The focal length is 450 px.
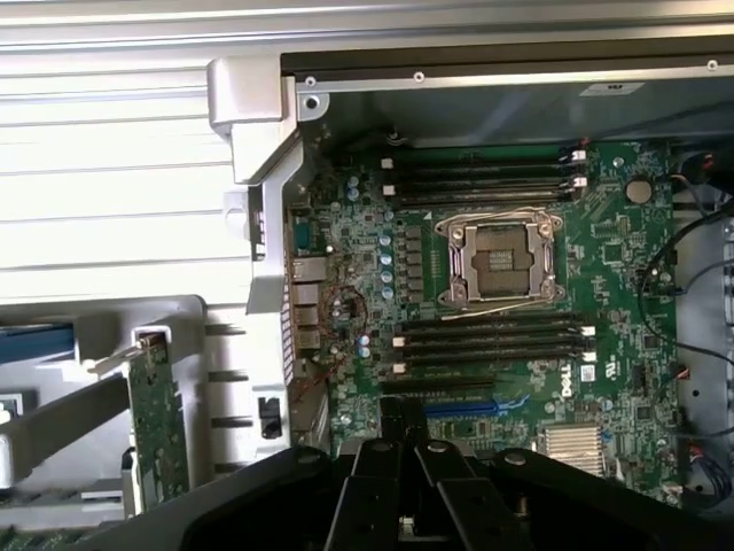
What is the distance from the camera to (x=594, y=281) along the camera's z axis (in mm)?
359

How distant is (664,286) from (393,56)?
29.2 centimetres

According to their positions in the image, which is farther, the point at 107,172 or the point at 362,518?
the point at 107,172

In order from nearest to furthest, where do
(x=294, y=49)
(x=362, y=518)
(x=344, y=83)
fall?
(x=362, y=518) < (x=344, y=83) < (x=294, y=49)

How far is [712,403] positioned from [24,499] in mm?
574

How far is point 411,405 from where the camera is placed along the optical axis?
0.144 m

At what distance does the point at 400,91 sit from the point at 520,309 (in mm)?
213

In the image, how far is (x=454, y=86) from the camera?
0.686ft

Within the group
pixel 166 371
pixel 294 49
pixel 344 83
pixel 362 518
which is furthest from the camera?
pixel 294 49

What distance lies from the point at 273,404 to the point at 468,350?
0.633ft

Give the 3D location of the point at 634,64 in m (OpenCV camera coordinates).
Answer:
(0.125, -0.100, 0.207)

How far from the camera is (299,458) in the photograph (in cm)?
10.2

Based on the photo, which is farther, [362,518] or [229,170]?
[229,170]

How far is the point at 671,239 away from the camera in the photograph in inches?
13.20

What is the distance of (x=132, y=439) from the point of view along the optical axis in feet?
0.963

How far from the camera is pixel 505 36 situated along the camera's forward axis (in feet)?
1.187

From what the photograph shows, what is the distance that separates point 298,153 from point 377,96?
4.8cm

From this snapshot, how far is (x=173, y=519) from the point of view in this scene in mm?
78

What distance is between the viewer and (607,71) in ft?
0.680

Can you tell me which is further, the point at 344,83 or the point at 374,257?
the point at 374,257

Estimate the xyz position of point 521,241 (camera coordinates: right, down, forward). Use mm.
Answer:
(122, -31, 356)

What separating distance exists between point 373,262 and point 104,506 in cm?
28.5

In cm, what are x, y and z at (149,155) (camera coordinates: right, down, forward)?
(-18.1, -10.4, 37.4)
